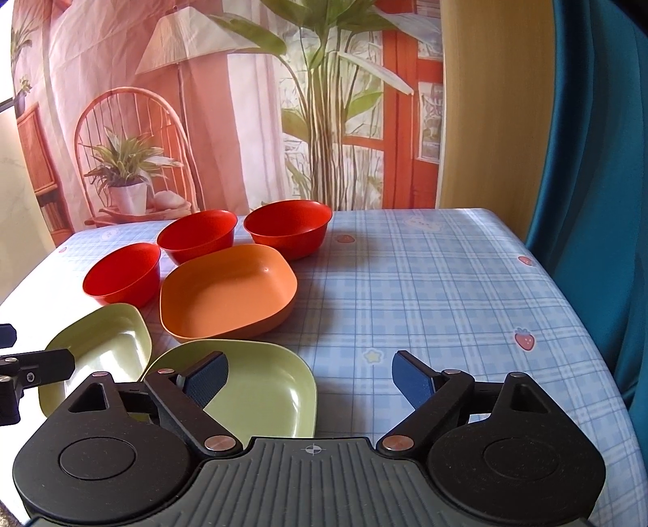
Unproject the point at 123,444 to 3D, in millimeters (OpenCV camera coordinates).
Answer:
(-41, 35, 49)

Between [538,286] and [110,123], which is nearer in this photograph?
[538,286]

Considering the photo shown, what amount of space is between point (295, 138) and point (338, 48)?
0.20 meters

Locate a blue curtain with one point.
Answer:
(600, 162)

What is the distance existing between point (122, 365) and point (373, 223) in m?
0.41

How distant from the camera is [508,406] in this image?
0.205ft

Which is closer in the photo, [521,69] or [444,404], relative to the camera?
[444,404]

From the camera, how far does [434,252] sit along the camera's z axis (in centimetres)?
39.7

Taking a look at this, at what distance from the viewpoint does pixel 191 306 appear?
0.34 m

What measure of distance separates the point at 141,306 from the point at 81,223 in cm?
73.0

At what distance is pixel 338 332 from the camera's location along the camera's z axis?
0.30 metres

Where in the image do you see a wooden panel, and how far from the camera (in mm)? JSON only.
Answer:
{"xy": [494, 101], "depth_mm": 429}

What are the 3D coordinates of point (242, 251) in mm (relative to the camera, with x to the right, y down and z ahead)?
(-91, -40, 383)

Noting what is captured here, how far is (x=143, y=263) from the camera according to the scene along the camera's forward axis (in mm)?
395

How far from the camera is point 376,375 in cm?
25.0

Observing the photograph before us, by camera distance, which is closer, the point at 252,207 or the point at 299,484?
the point at 299,484

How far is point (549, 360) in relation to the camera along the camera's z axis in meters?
0.23

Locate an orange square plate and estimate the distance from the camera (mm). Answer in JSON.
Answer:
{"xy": [229, 292], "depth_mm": 357}

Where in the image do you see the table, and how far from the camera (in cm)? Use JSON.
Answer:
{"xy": [425, 292], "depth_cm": 33.2}

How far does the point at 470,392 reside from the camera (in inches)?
3.05

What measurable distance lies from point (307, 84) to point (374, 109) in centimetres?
13.2
